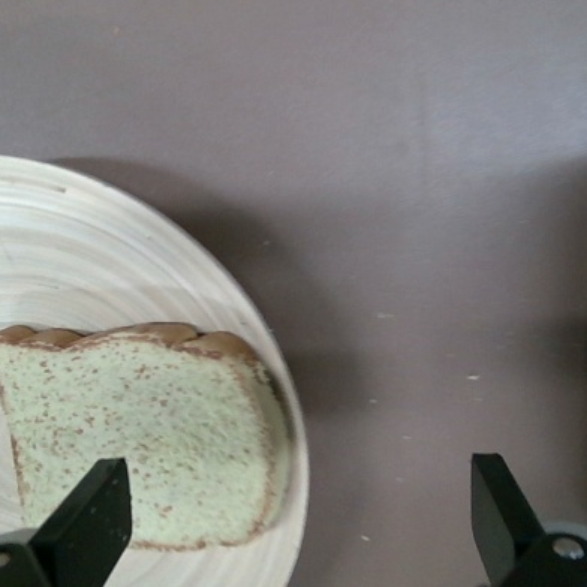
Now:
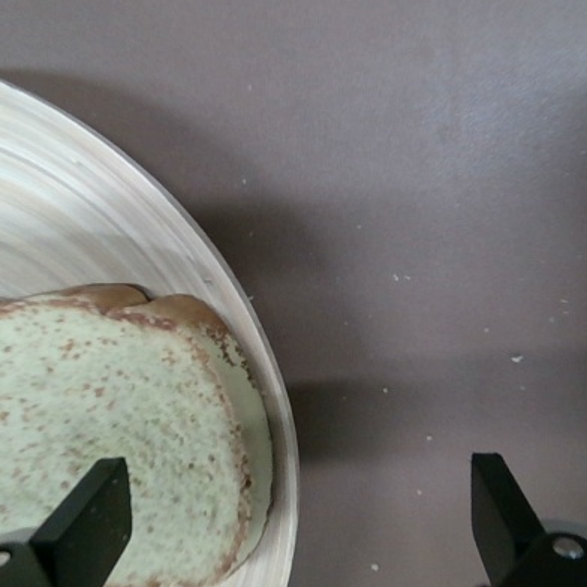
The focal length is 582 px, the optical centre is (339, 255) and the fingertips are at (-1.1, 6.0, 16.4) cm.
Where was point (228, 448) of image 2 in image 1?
[259, 443]
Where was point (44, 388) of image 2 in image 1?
[121, 400]
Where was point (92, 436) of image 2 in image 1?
[157, 435]
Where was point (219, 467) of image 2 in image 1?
[252, 457]
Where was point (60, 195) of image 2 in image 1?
[134, 258]
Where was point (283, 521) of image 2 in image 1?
[296, 494]
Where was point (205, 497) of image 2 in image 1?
[242, 479]
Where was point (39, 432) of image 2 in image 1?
[117, 432]
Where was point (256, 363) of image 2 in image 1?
[278, 381]
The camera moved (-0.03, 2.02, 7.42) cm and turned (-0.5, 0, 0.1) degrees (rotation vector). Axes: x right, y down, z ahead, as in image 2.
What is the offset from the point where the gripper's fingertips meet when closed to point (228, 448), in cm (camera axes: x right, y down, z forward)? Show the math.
In image 1: (259, 443)
Lens distortion: small
Without the rotation = (259, 443) rotated by (0.5, 0, -0.1) degrees = (260, 438)
Parallax in x = 260 − 228 = 32 px
Pixels from centre = 260 − 339 = -79 px
Depth = (focal length × move right − pixels from centre × move ahead) / parallax = (582 × (-0.03) − (-79) × 7.42) / 32 = (-17.46 − (-586.18)) / 32 = 568.72 / 32 = 17.8 cm
Right of the camera = (x − centre x) × depth / focal length = (228 − 339) × 17.8 / 582 = -3.4 cm
Down from the camera = (y − centre y) × depth / focal length = (448 − 255) × 17.8 / 582 = 5.9 cm
From the fingertips = (right, down, depth) − fingertips = (-3.4, 5.9, 17.8) − (-1.1, 6.0, 16.4) = (-2.3, -0.1, 1.4) cm
If I closed now, would that point be between the fingertips? maybe
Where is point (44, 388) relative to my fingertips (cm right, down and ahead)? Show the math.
In image 1: (121, 400)
Lens distortion: small
Without the rotation = (121, 400) rotated by (0.5, 0, -0.1) degrees = (122, 395)
Parallax in x = 122 − 44 = 78 px
Pixels from centre = 122 − 339 = -217 px
Depth = (focal length × move right − pixels from centre × move ahead) / parallax = (582 × (-0.03) − (-217) × 7.42) / 78 = (-17.46 − (-1610.14)) / 78 = 1592.68 / 78 = 20.4 cm
Right of the camera = (x − centre x) × depth / focal length = (44 − 339) × 20.4 / 582 = -10.3 cm
Down from the camera = (y − centre y) × depth / focal length = (388 − 255) × 20.4 / 582 = 4.7 cm
From the fingertips = (right, down, depth) − fingertips = (-10.3, 4.7, 20.4) − (-1.1, 6.0, 16.4) = (-9.2, -1.3, 4.0) cm
If I closed now, would that point be between the fingertips? no
